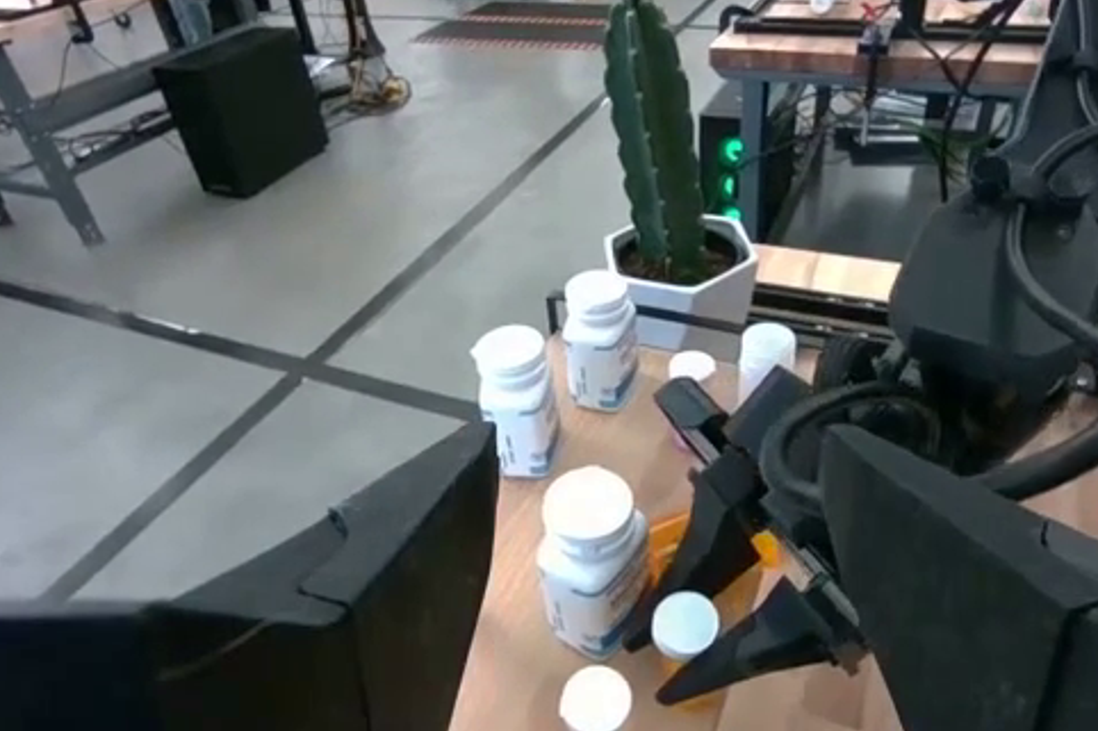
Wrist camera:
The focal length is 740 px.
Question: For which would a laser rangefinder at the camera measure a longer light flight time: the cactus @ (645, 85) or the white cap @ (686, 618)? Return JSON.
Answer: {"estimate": "the cactus"}

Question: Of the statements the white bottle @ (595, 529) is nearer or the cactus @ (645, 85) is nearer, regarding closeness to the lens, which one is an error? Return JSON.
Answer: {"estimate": "the cactus is nearer"}

